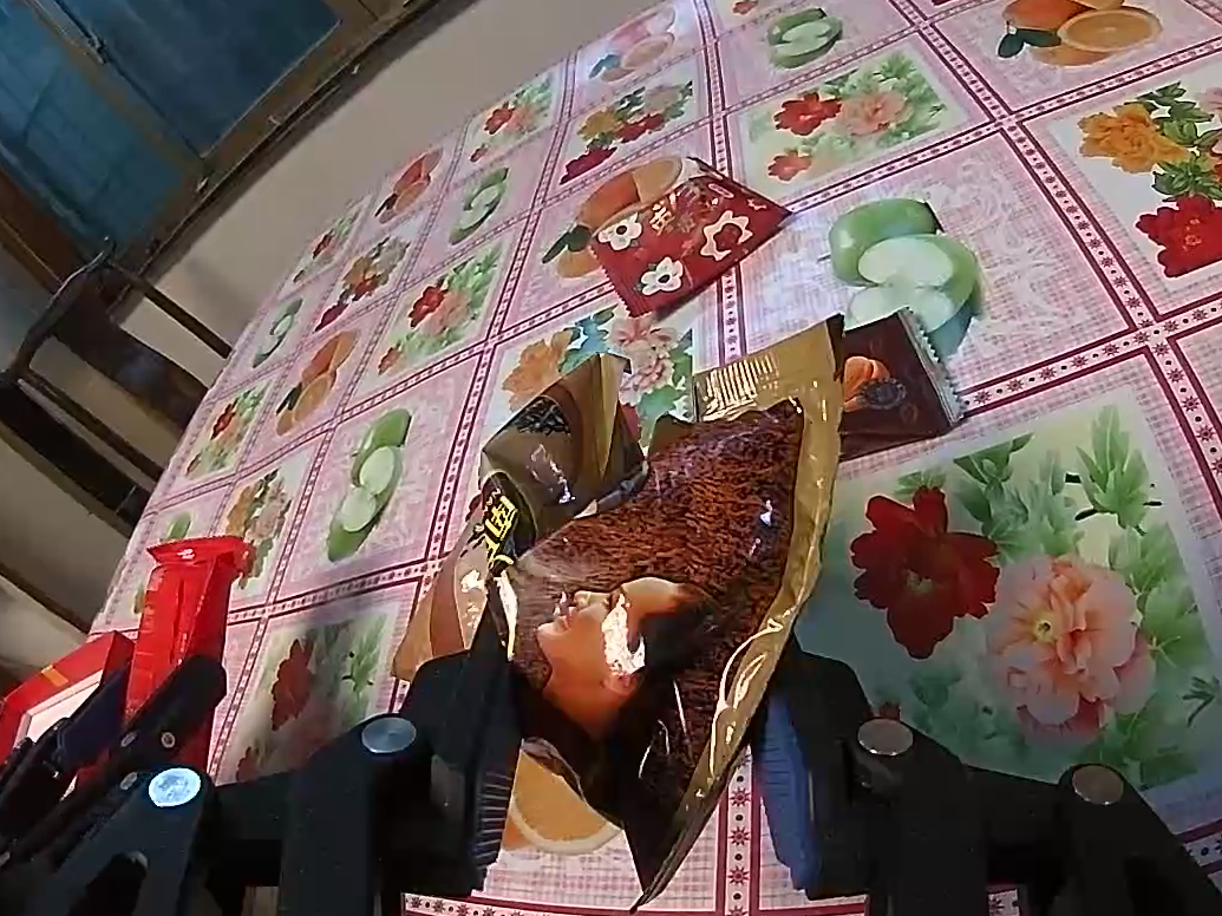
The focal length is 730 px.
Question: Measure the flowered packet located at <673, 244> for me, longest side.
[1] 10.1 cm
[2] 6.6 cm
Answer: [2] 6.6 cm

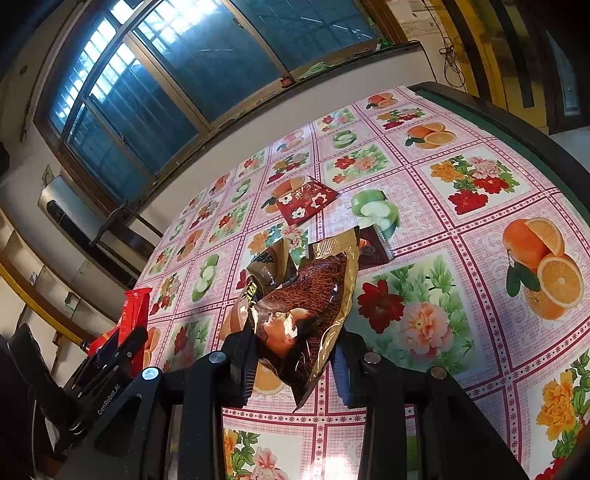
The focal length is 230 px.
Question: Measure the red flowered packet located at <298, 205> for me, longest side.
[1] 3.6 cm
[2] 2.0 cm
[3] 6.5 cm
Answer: [3] 6.5 cm

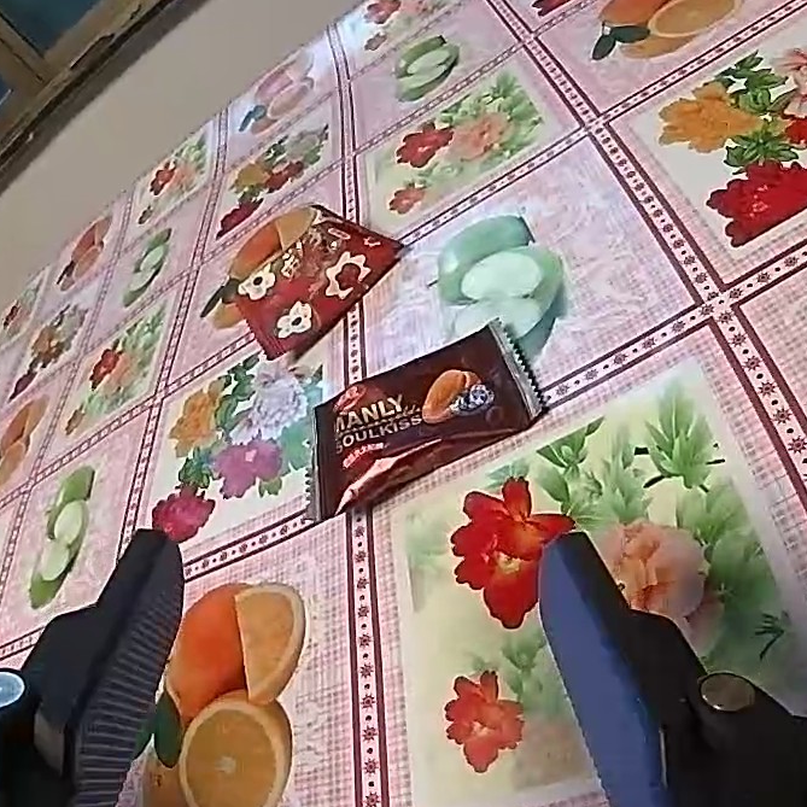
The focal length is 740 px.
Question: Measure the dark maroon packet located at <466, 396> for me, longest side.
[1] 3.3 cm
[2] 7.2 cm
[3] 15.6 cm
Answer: [2] 7.2 cm

